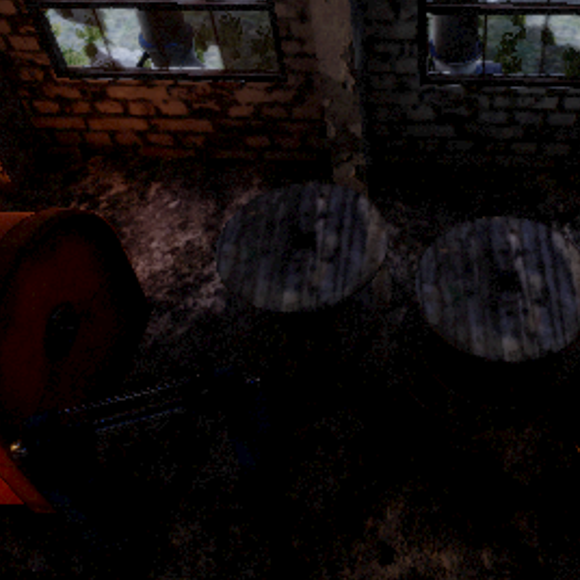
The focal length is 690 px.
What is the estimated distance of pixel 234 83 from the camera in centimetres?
847

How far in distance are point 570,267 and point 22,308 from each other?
4.54m

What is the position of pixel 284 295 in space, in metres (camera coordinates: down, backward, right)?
(-0.01, -6.15, 0.00)

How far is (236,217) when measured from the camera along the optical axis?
22.4 feet

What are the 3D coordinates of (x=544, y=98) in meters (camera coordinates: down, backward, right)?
(-2.30, -7.66, 3.05)

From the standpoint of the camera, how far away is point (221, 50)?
12.3m

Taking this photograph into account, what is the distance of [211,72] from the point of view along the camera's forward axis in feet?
28.0

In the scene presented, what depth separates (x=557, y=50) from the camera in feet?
35.9

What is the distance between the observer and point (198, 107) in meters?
8.90

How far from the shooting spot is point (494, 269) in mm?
5984

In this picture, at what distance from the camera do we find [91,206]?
9292 millimetres

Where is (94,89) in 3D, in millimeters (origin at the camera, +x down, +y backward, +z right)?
(-2589, -9022, -2388)

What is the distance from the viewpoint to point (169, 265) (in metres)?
8.53
